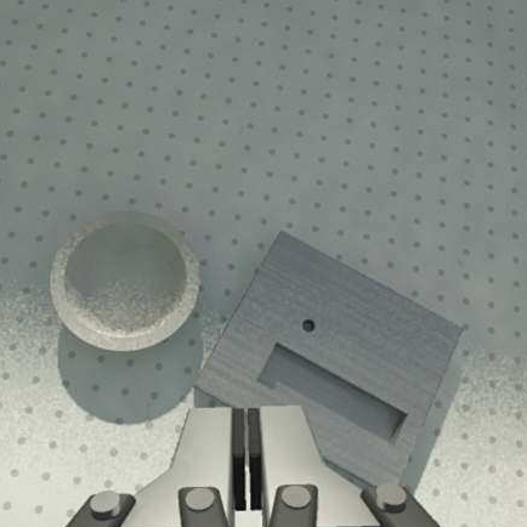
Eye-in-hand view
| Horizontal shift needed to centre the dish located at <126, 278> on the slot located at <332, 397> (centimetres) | 8 cm |
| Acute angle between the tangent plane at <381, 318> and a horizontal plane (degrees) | 0 degrees |
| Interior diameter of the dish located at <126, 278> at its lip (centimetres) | 4 cm |
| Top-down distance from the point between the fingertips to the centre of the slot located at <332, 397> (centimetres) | 4 cm |
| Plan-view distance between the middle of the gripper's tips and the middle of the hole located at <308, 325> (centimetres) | 5 cm |
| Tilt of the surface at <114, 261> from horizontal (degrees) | 0 degrees |
